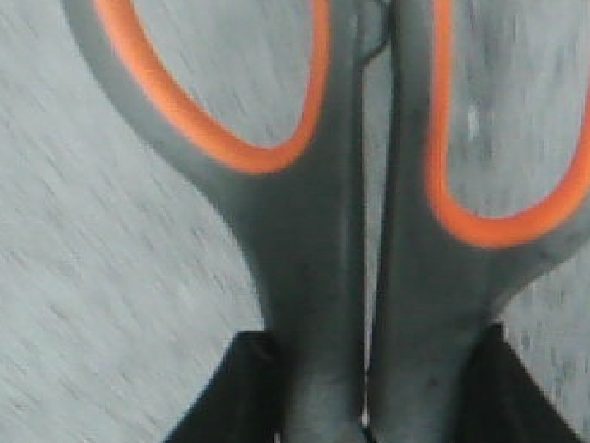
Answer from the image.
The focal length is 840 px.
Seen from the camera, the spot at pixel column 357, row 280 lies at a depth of 5 inches.
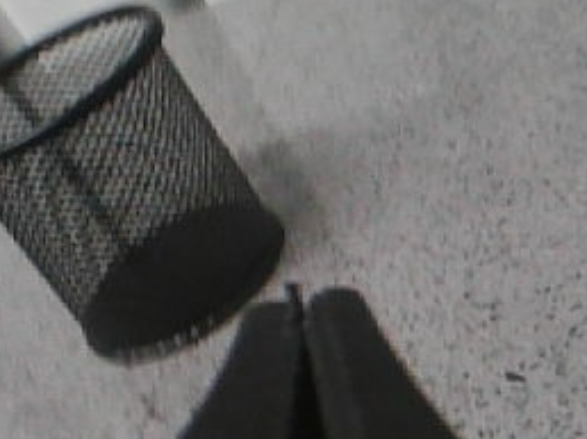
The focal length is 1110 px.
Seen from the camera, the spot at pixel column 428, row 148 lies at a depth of 16 inches.
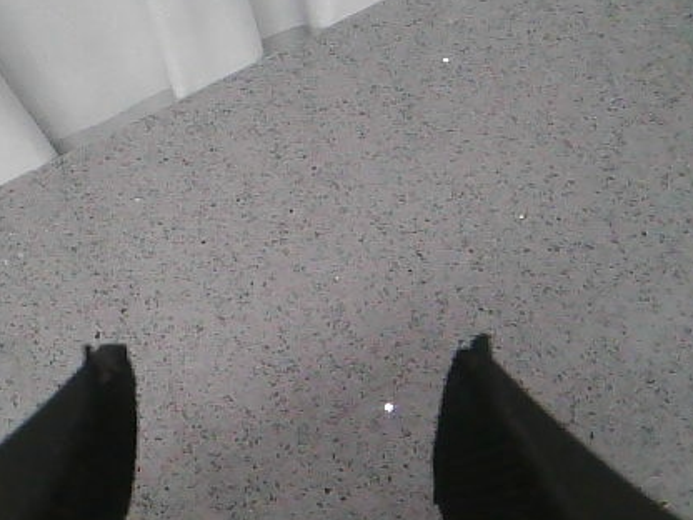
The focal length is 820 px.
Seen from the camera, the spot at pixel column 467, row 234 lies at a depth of 19 inches.
